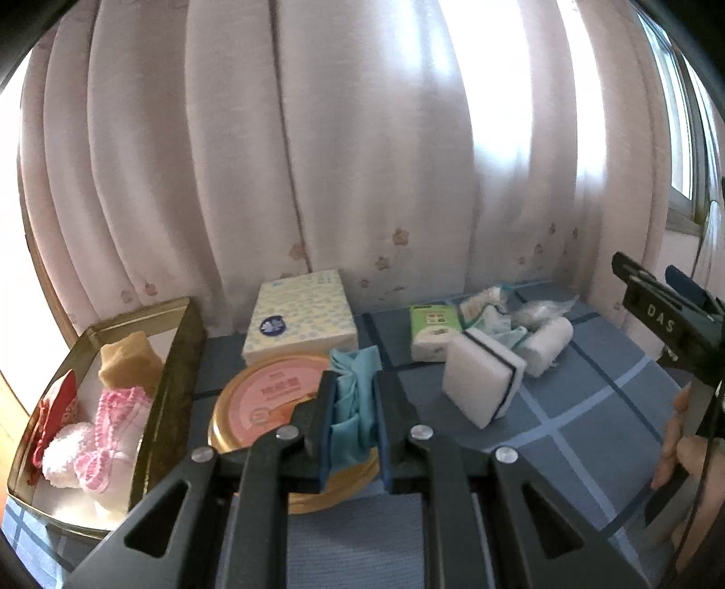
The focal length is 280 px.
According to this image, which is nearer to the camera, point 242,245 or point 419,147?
point 419,147

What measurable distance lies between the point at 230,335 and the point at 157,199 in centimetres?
17.8

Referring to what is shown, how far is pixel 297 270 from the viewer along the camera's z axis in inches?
12.08

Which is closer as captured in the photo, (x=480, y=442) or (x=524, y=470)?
(x=524, y=470)

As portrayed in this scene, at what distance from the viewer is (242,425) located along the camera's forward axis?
0.136 meters

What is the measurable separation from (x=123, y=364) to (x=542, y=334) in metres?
0.364

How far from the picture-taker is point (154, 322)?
28.7 centimetres

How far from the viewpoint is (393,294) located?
331 millimetres

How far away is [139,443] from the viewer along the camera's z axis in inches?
4.90

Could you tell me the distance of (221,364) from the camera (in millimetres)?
261

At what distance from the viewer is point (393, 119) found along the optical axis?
0.706 ft

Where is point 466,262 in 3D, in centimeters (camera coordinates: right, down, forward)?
(13.8, -5.8, 32.0)

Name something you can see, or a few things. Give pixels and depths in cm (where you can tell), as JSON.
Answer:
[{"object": "crumpled plastic wrapper", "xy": [539, 311], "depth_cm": 22.6}, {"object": "open gold box", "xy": [177, 363], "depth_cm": 20.9}, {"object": "green tissue pack", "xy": [431, 326], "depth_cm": 24.4}, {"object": "white rolled cloth", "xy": [548, 345], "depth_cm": 20.1}, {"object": "pink lid", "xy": [268, 399], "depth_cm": 15.3}, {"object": "teal cloth", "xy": [351, 412]}]

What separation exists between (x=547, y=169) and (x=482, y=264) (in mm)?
163

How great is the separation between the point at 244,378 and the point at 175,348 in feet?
0.334

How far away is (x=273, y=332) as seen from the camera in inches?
8.37

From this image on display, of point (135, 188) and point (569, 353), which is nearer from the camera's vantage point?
point (135, 188)

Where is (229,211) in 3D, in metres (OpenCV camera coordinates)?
(-0.124, -0.097, 0.242)
